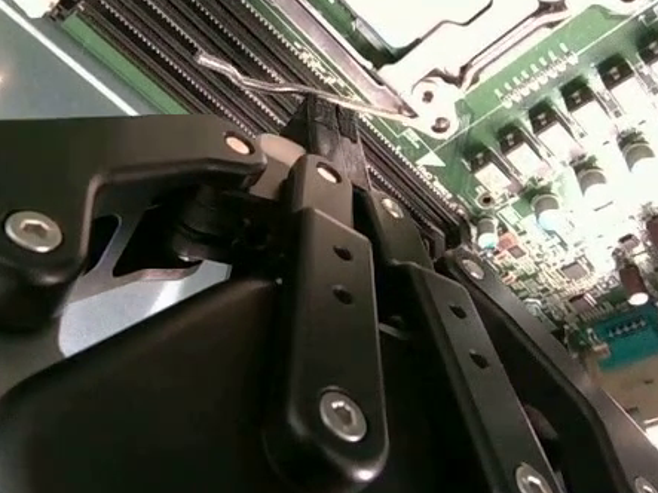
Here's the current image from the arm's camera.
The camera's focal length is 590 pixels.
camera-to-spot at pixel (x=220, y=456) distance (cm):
6.4
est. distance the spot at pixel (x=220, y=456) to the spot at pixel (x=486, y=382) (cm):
4.4
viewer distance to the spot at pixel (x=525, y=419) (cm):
8.8
